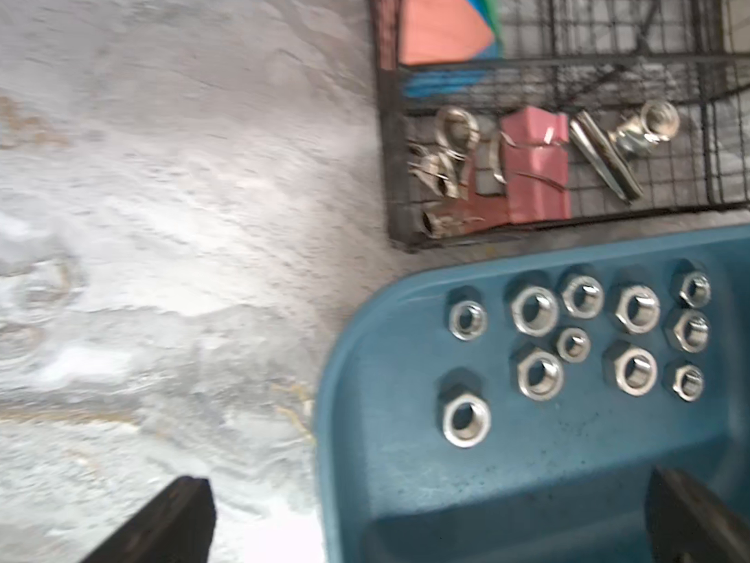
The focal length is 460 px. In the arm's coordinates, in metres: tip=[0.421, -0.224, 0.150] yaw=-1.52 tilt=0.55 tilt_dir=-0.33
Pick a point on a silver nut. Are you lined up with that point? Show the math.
Silver nut: pixel (641, 306)
Spot straight below the gripper: (370, 348)
Gap right in the image ≈ 0.145 m
Gap up in the image ≈ 0.015 m
Image right, in the arm's axes = (cos(yaw), sin(yaw)) = (cos(-1.52), sin(-1.52)) = (0.051, -0.999)
Image up, in the arm's axes = (-sin(yaw), cos(yaw)) = (0.999, 0.051)
Move = gap right × image right + gap up × image up = 0.145 × (0.051, -0.999) + 0.015 × (0.999, 0.051) = (0.022, -0.144) m
New position = tip + move = (0.421, -0.224) + (0.022, -0.144) = (0.443, -0.368) m
Distance to move = √(0.022² + (-0.144)²) = 0.146 m
Lined up (within 0.02 m)? 0.146 ≥ 0.02, so no
